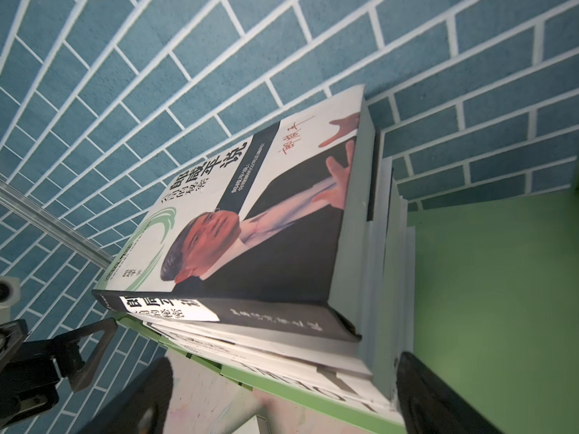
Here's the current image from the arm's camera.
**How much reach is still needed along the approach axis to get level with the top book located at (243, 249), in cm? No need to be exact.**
7

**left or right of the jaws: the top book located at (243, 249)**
left

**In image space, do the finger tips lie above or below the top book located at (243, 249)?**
below

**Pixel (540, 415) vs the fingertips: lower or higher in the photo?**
lower

